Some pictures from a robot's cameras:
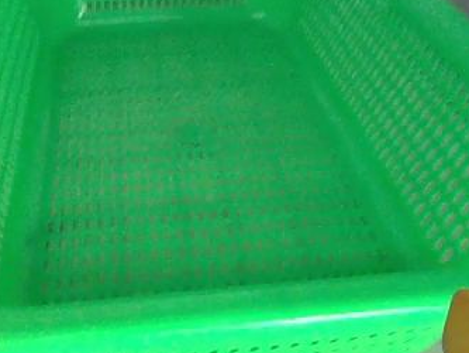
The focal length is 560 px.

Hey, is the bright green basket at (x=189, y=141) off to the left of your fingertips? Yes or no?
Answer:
No
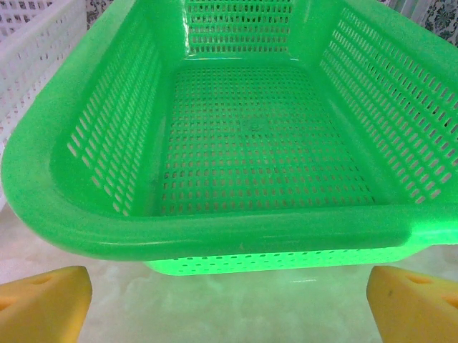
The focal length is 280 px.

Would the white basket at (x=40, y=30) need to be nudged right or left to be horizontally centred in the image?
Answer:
Right
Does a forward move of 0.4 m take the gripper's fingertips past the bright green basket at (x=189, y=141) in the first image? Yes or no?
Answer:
Yes
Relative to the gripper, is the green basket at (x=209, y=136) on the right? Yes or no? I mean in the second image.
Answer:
No
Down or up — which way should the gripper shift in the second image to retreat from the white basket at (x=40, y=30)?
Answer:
Down
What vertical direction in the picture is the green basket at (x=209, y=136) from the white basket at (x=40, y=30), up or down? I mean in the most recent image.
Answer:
Down
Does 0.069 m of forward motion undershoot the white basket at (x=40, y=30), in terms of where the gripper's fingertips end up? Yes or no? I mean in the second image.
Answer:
Yes
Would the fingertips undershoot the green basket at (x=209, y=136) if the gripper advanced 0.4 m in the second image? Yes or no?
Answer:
No
